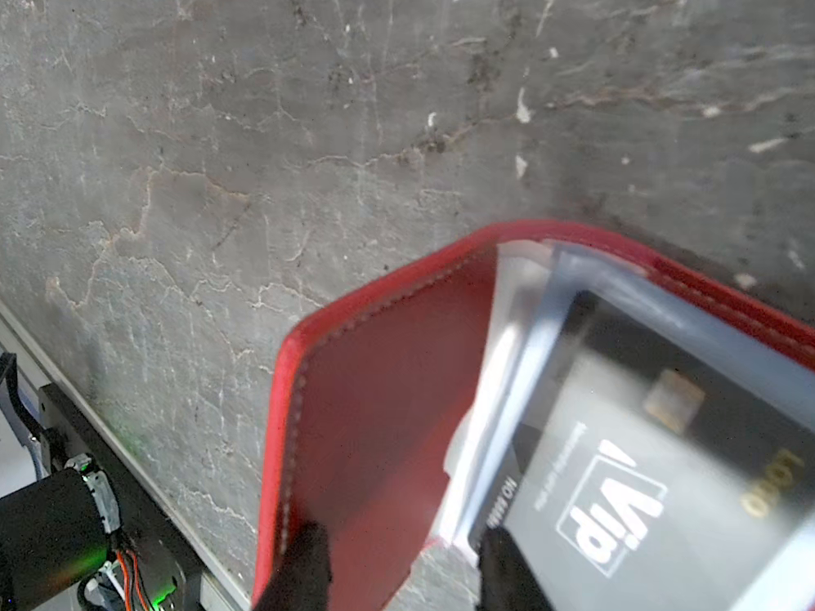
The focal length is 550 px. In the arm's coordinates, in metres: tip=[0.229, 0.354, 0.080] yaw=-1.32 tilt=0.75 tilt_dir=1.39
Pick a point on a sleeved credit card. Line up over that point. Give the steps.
Sleeved credit card: pixel (656, 511)
Spot straight below the gripper: (526, 438)
Offset right in the picture ≈ 0.027 m
Offset up in the picture ≈ -0.011 m
Picture right, in the arm's axes = (cos(yaw), sin(yaw)) = (cos(-1.32), sin(-1.32)) = (0.248, -0.969)
Picture up, in the arm's axes = (-sin(yaw), cos(yaw)) = (0.969, 0.248)
Move = offset right × picture right + offset up × picture up = 0.027 × (0.248, -0.969) + (-0.011) × (0.969, 0.248) = (-0.004, -0.029) m
New position = tip + move = (0.229, 0.354) + (-0.004, -0.029) = (0.225, 0.325) m
Distance to move = √((-0.004)² + (-0.029)²) = 0.029 m
Lined up already (within 0.02 m)? 0.029 ≥ 0.02, so no
